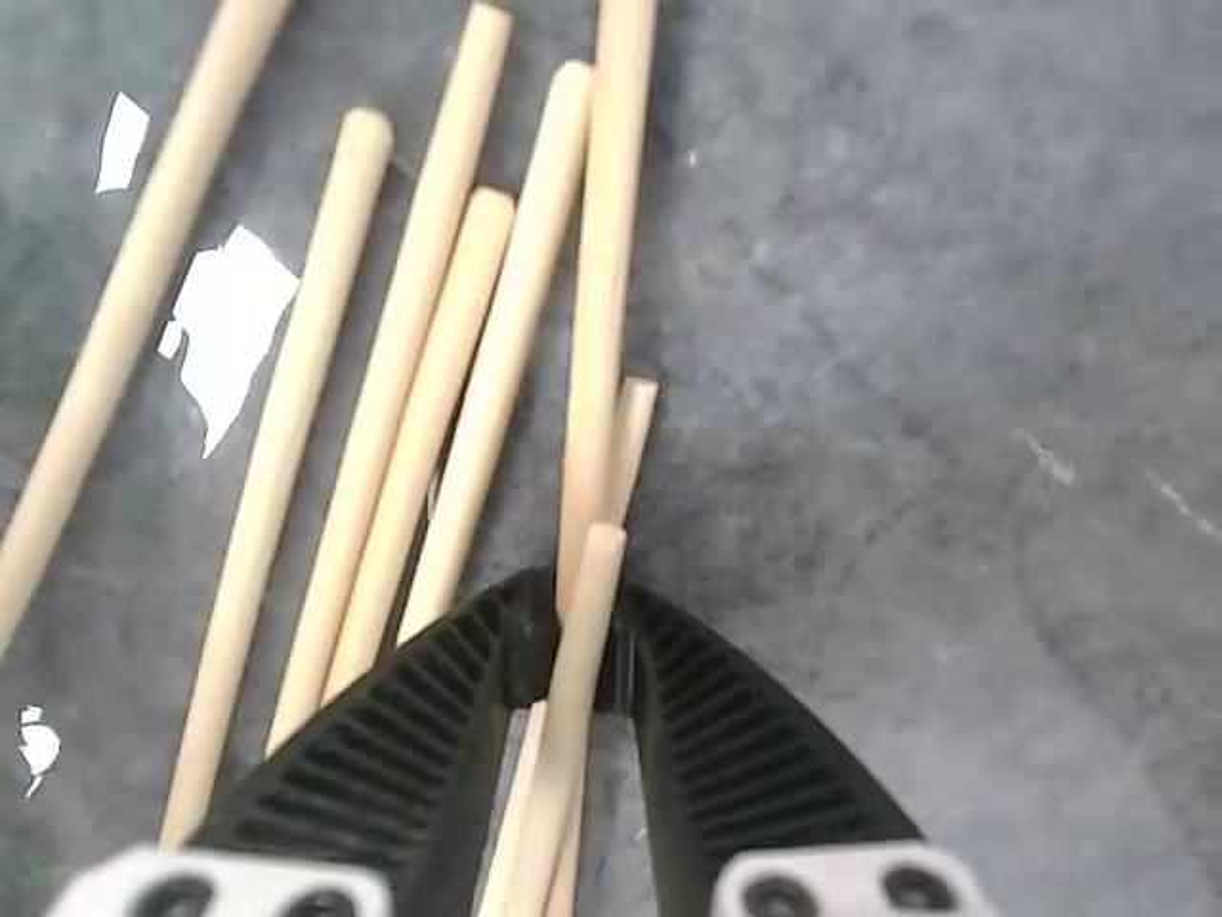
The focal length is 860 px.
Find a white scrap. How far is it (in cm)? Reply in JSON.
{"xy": [231, 316], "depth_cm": 10.1}
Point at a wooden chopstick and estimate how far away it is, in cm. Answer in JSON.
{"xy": [573, 709], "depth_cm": 10.8}
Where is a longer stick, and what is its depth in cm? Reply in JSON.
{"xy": [617, 230], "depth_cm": 9.4}
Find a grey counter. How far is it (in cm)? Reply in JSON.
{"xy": [917, 383], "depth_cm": 10.5}
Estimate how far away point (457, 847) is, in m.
0.088
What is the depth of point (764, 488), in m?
0.110
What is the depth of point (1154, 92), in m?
0.093
